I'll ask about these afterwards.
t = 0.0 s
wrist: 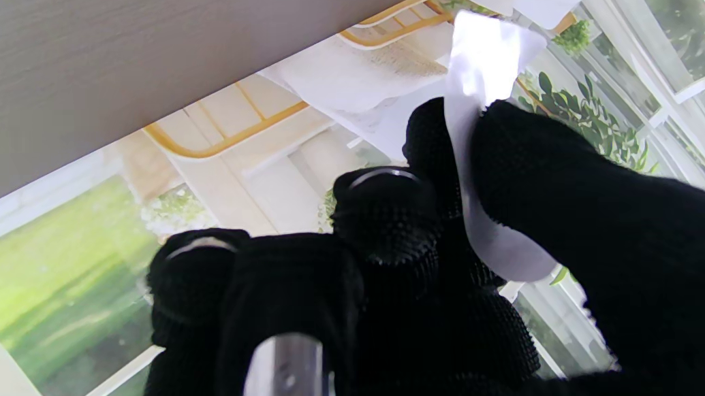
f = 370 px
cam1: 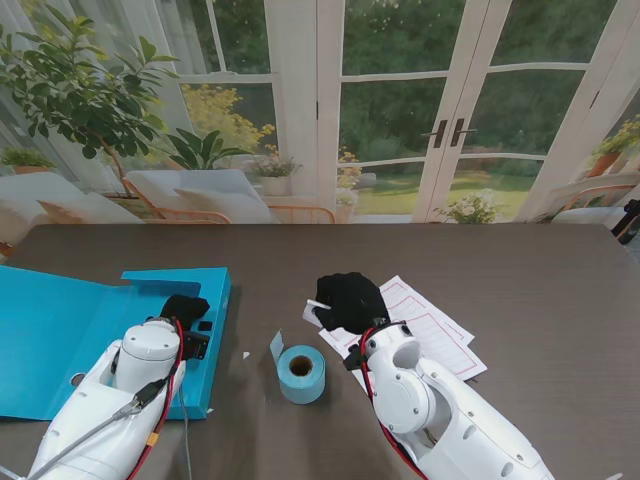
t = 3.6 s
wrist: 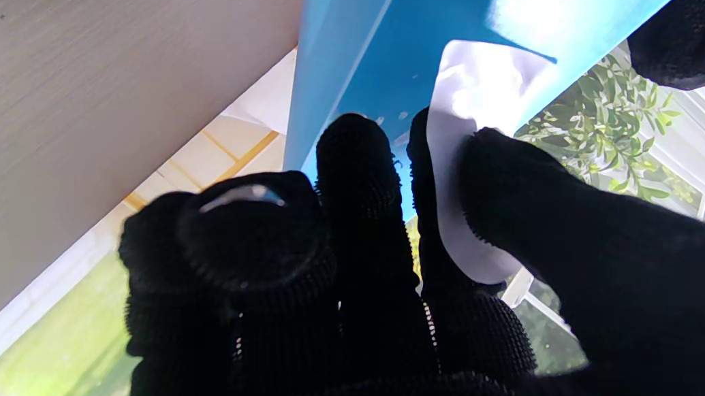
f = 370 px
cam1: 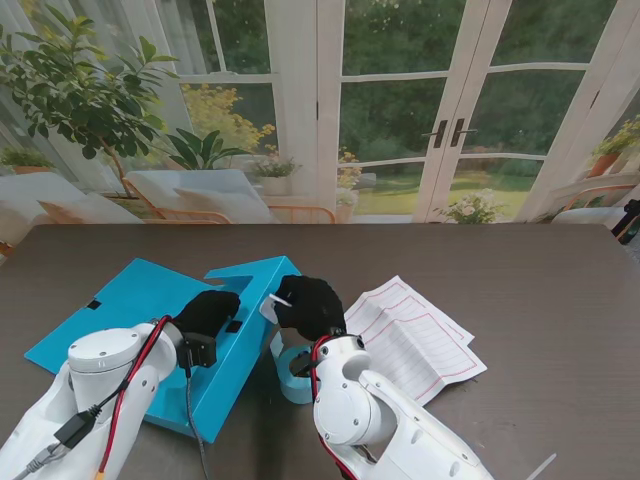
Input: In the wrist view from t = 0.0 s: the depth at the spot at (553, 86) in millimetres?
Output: 606
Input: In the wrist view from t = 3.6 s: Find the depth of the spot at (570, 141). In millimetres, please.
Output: 513
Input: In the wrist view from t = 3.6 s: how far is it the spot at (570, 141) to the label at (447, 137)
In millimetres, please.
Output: 508
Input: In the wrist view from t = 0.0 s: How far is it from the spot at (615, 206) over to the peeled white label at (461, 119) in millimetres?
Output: 42
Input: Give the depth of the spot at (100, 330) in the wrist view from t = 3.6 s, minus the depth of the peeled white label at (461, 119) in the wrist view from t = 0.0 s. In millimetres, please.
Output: 329
